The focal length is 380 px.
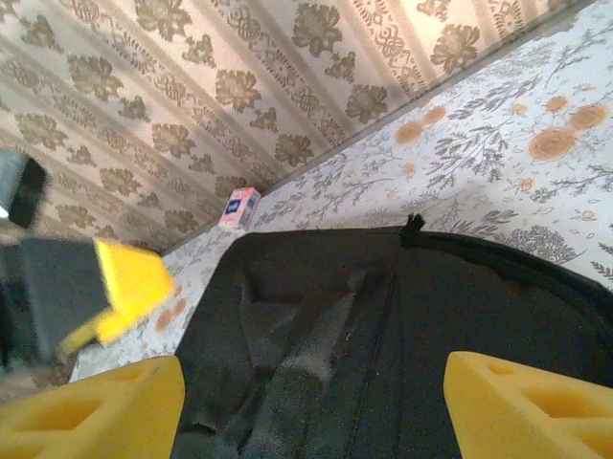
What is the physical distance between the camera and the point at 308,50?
0.506m

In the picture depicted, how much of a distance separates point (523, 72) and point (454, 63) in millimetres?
107

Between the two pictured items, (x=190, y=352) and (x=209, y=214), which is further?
(x=209, y=214)

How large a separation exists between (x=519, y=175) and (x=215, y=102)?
418 millimetres

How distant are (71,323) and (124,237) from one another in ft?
2.152

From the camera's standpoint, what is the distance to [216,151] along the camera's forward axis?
623mm

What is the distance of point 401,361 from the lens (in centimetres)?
25.3

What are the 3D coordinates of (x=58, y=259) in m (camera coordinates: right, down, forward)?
(-0.121, 0.015, 0.178)

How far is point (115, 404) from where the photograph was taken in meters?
0.067

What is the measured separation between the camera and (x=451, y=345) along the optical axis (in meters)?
0.246

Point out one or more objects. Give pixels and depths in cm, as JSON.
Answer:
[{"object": "wall", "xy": [288, 86], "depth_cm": 54.4}, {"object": "pink-white packet", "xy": [240, 205], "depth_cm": 63.0}]

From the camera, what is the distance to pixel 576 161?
360 mm

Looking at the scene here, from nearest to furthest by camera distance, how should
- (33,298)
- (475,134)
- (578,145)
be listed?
1. (33,298)
2. (578,145)
3. (475,134)

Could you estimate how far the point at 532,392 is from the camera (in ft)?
0.230

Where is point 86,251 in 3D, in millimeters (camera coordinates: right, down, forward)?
(-110, 11, 184)

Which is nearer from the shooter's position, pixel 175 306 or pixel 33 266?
pixel 33 266

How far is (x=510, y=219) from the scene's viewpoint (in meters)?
0.369

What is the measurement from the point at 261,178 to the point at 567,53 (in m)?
0.470
